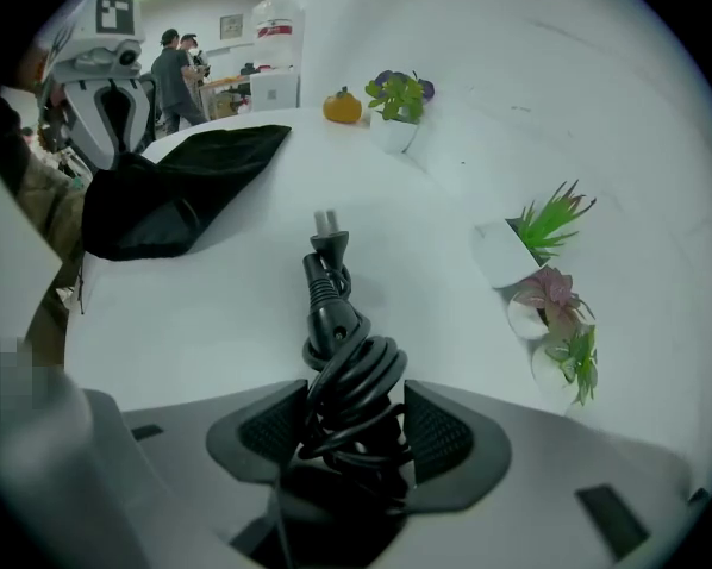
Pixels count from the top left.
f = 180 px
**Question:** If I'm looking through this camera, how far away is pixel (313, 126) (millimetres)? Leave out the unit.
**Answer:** 332

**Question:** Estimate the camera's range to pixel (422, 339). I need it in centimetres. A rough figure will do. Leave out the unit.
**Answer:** 15

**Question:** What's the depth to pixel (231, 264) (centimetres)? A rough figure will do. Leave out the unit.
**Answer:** 14

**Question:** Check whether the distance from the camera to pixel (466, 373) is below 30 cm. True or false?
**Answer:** true

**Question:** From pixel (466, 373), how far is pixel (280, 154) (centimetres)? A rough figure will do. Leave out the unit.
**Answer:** 39

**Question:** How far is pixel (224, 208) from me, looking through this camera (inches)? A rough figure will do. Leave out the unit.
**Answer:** 7

